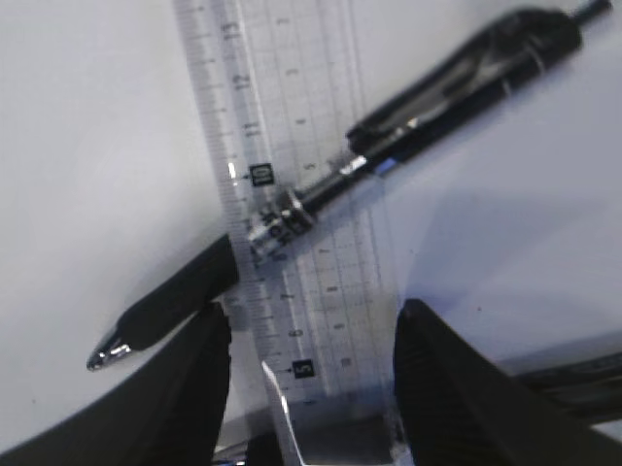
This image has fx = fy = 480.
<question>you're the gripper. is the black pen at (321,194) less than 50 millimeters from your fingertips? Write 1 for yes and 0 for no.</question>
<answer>1</answer>
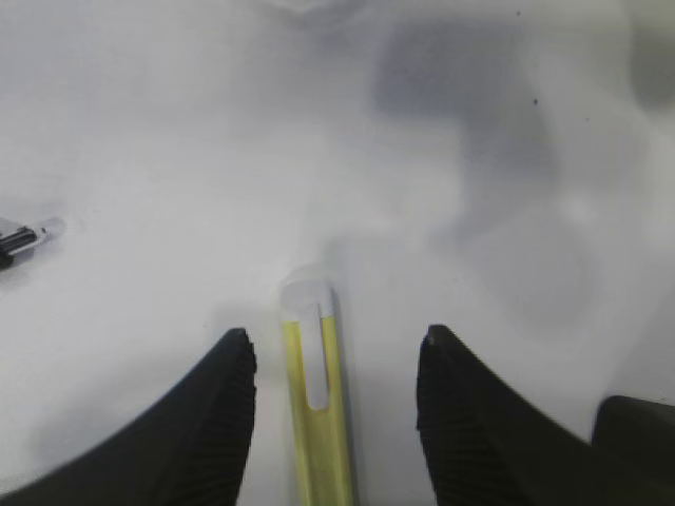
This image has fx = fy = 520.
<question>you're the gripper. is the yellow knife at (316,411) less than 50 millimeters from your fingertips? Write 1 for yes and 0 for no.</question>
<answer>1</answer>
